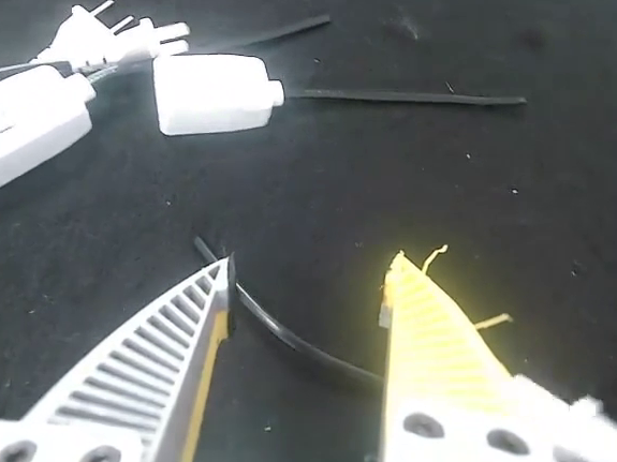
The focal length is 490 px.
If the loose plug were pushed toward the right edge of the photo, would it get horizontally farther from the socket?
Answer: no
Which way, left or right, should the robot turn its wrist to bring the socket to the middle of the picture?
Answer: left
